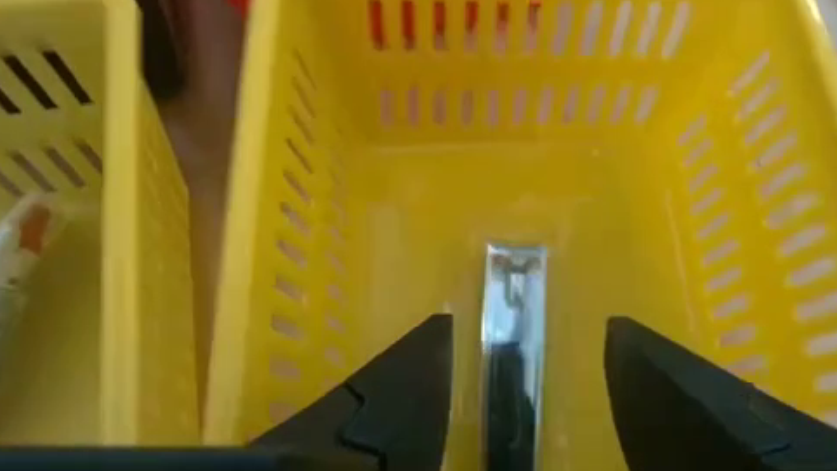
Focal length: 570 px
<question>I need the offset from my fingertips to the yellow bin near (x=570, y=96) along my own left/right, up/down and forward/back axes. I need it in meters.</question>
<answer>right: 0.011, then up: 0.039, then forward: 0.053</answer>
